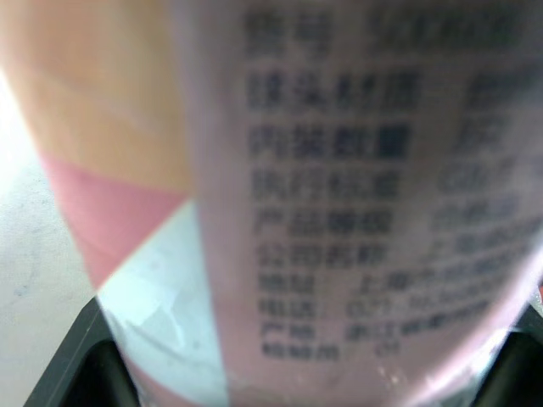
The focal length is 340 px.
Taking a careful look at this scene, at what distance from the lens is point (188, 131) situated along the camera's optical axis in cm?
8.6

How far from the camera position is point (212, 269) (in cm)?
8.0

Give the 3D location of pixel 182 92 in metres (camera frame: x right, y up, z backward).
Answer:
(-0.023, 0.029, -0.085)

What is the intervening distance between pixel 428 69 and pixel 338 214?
3.9 cm

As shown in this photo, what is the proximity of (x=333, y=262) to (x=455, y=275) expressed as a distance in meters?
0.034

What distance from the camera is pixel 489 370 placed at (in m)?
0.076

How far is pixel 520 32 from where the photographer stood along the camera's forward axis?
77 millimetres

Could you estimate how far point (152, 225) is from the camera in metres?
0.089

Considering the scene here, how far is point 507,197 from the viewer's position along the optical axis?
3.46 inches

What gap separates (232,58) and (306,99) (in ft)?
0.067

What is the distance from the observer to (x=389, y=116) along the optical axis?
7.6 cm

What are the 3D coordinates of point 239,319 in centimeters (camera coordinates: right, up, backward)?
(-0.8, -2.7, -7.8)

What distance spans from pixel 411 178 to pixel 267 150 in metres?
0.035

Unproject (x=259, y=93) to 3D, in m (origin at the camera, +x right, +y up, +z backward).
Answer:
(-0.003, 0.026, -0.078)

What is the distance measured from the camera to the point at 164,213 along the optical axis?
8.8 centimetres

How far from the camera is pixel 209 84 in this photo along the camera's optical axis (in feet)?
0.269

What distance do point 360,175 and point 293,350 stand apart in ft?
0.143

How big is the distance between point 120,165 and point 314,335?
7.0 cm
